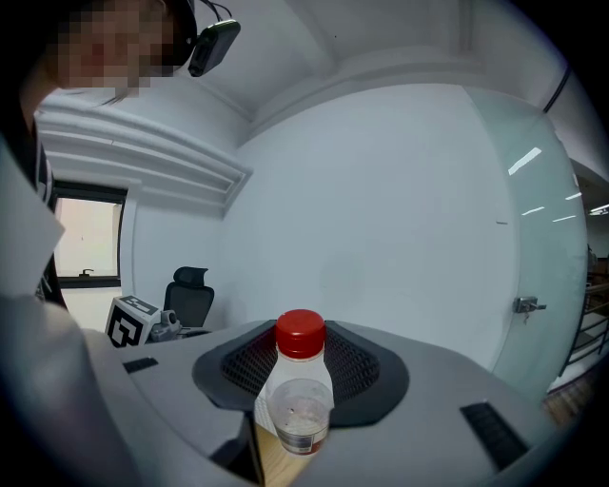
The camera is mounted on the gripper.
Input: Any idea how far the point at (206, 216) is from the point at (377, 262)? Report lengths in centimeters. Digits only.
Output: 165.5
Input: Is the point at (265, 256) at less than 300 cm from the camera? (Y/N)
Output: Y
Input: Can you tell how far the point at (273, 177) is from the camera? Report lengths in centimeters. Digits only.
Output: 113.0
Input: Which of the point at (320, 310) and the point at (206, 216) is the camera farther from?
Output: point at (206, 216)
Input: Quick one: depth of the point at (377, 262)? Report lengths in centimeters. Digits only.
Output: 72.9
Input: What's the camera's distance to the point at (352, 279)? Report lengths in centimeters. Digits only.
Output: 79.3
